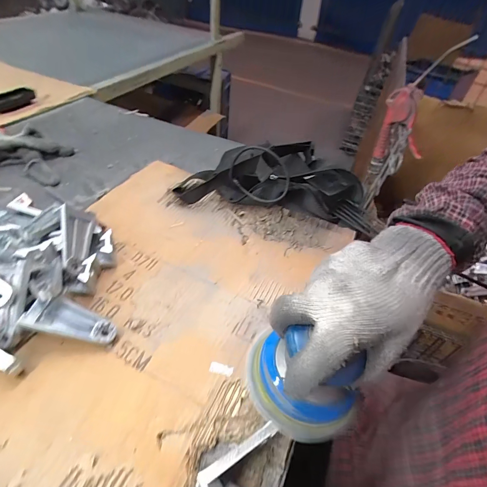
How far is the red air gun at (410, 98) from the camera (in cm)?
53.0
